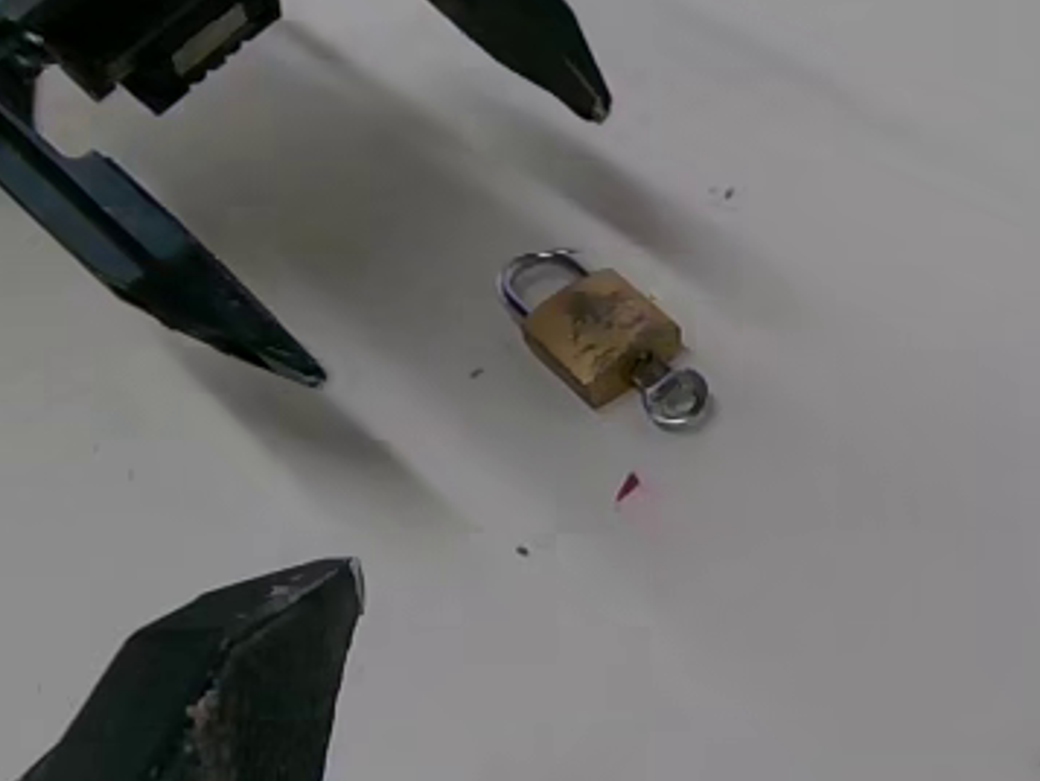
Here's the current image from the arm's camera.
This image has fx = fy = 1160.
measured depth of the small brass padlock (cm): 23
